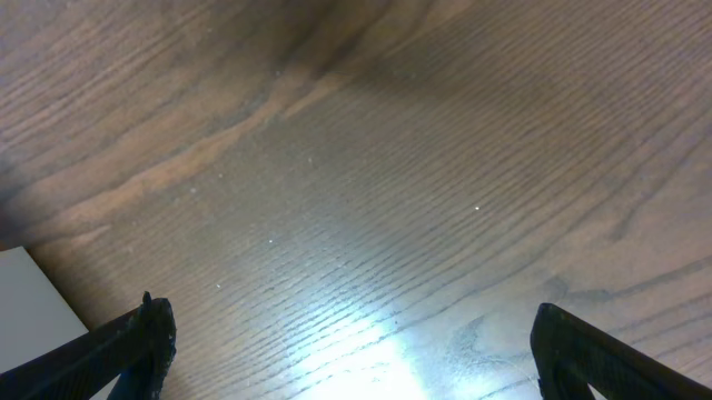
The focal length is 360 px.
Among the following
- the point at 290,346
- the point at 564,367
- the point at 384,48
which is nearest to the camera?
the point at 564,367

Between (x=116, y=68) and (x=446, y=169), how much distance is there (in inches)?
8.87

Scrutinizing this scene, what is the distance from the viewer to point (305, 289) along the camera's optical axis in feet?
0.808

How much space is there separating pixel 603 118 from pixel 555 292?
11.9 centimetres

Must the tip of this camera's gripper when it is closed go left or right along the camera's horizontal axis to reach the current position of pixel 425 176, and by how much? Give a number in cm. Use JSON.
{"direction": "right", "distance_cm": 4.8}

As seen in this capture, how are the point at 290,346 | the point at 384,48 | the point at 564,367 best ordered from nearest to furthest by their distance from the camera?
the point at 564,367, the point at 384,48, the point at 290,346

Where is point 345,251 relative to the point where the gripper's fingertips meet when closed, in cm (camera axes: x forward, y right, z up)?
(14.8, -0.5, -0.1)

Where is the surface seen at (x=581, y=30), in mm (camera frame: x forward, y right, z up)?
(225, 144, 106)

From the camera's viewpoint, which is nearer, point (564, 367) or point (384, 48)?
point (564, 367)

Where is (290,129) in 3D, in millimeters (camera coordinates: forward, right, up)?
(235, -40, 45)

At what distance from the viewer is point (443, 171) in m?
0.236

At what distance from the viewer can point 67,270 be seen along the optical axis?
248 mm

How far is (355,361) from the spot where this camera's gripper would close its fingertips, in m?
0.175

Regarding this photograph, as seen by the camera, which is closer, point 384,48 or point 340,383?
point 384,48

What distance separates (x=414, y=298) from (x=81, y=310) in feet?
0.763

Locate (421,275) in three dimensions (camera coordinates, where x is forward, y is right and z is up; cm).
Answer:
(24.4, 4.6, -5.2)

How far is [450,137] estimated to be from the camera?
234mm

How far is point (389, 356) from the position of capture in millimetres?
250

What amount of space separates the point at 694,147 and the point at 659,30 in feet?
0.256

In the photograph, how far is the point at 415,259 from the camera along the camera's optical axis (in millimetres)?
243

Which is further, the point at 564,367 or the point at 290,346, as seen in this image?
the point at 290,346

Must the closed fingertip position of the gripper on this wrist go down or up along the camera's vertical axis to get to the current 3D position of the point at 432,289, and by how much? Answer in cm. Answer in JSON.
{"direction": "down", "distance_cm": 2.7}

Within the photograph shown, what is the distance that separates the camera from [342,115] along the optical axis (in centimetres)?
23.3

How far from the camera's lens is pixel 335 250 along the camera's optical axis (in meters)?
0.243

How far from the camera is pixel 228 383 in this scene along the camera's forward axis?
0.255 m

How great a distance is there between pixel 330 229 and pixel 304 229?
1.8cm

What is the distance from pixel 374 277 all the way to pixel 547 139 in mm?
145
